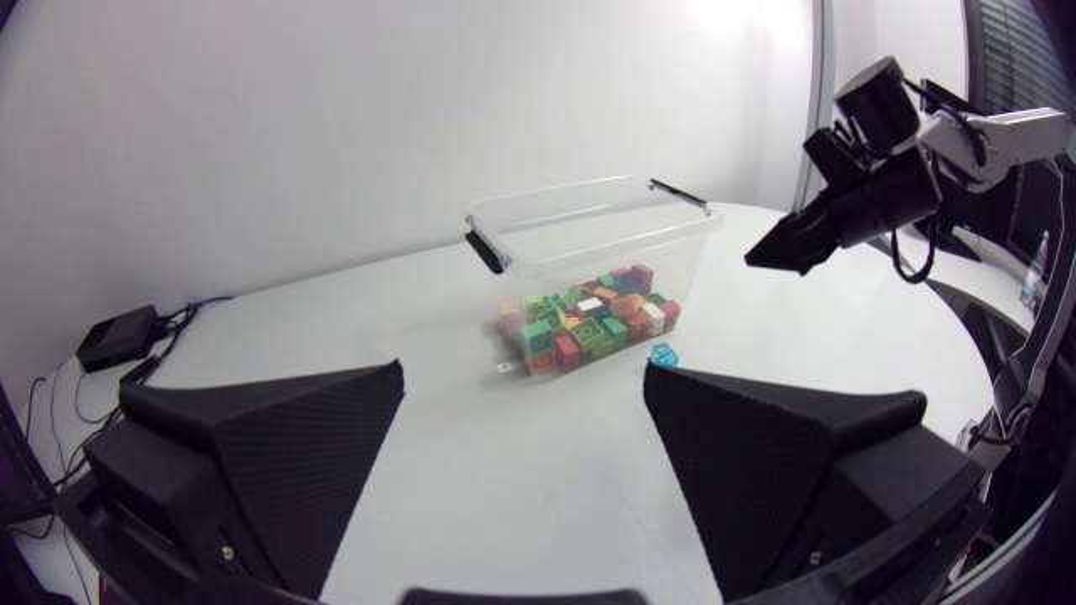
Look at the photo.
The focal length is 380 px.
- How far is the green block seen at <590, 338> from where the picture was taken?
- 43.6 centimetres
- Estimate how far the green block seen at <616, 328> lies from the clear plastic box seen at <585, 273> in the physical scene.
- 11.3 centimetres
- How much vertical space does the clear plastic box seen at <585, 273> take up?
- 17.8 centimetres
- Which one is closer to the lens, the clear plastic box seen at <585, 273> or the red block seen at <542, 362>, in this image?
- The clear plastic box
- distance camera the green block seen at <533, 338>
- 40.6 centimetres
